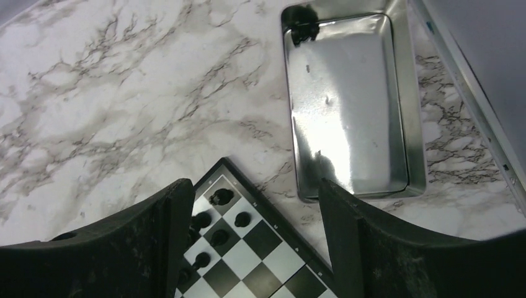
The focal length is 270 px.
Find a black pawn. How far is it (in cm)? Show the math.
Position in the image: (219, 198)
Opposite edges: (210, 197), (233, 197)
Apparent span = 233 - 210 = 23 px
Physical span: about 2.5 cm
Depth = focal length * physical span / apparent span = 270 * 2.5 / 23 = 29.3 cm
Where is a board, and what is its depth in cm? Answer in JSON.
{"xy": [263, 264], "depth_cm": 28.4}
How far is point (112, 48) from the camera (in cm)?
34.2
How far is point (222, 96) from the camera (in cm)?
31.4
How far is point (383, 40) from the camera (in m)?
0.28
